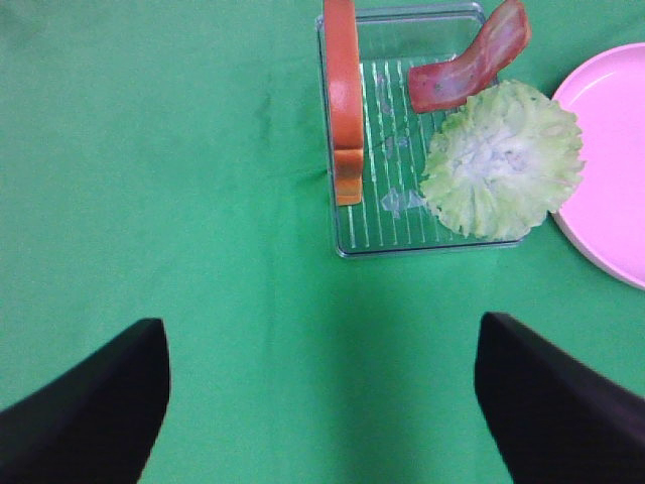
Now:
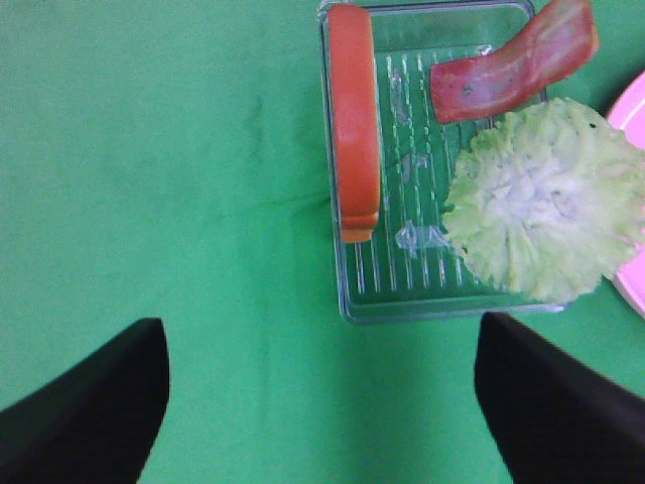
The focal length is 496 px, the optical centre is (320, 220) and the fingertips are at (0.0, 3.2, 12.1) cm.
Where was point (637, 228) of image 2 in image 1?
[573, 172]
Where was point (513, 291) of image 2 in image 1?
[478, 235]
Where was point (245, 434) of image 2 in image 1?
[253, 366]
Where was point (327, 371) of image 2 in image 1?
[324, 310]
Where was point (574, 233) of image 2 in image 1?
[524, 181]
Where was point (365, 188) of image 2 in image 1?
[350, 120]
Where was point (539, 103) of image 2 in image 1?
[492, 86]
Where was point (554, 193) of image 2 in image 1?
[507, 152]
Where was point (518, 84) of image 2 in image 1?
[477, 77]
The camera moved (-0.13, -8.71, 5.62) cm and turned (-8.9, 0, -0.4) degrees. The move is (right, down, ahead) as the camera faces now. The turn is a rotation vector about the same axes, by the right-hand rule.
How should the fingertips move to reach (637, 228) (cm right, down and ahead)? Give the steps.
Match in image 1: (573, 172)
Lens distortion: small
Corrected for the turn = (573, 172) rotated by (8.9, 0, 0.4) degrees = (581, 94)
Parallax in y = 94 − 228 = -134 px
Pixels from centre = 94 − 220 = -126 px
Depth = (focal length × move down − pixels from centre × move ahead) ÷ parallax = (496 × (-8.71) − (-126) × 5.62) ÷ (-134) = (-4320.16 − (-708.12)) ÷ (-134) = -3612.04 ÷ (-134) = 27.0 cm
Right of the camera ≈ 17.1 cm
Down from the camera ≈ 0.4 cm
From the fingertips = (right, down, depth) − fingertips = (17.1, 0.4, 27.0) − (0.0, 3.2, 12.1) = (17.1, -2.8, 14.9) cm
Between the fingers? no
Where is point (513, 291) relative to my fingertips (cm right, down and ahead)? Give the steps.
Match in image 1: (478, 235)
Lens distortion: small
Corrected for the turn = (478, 235) rotated by (8.9, 0, 0.4) degrees = (479, 159)
Parallax in y = 159 − 291 = -132 px
Pixels from centre = 159 − 220 = -61 px
Depth = (focal length × move down − pixels from centre × move ahead) ÷ parallax = (496 × (-8.71) − (-61) × 5.62) ÷ (-132) = (-4320.16 − (-342.82)) ÷ (-132) = -3977.34 ÷ (-132) = 30.1 cm
Right of the camera = (x − centre x) × depth ÷ focal length = (513 − 320) × 30.1 ÷ 496 = 11.7 cm
Down from the camera = (y − centre y) × depth ÷ focal length = (291 − 220) × 30.1 ÷ 496 = 4.3 cm
From the fingertips = (right, down, depth) − fingertips = (11.7, 4.3, 30.1) − (0.0, 3.2, 12.1) = (11.7, 1.1, 18.0) cm
Between the fingers? no
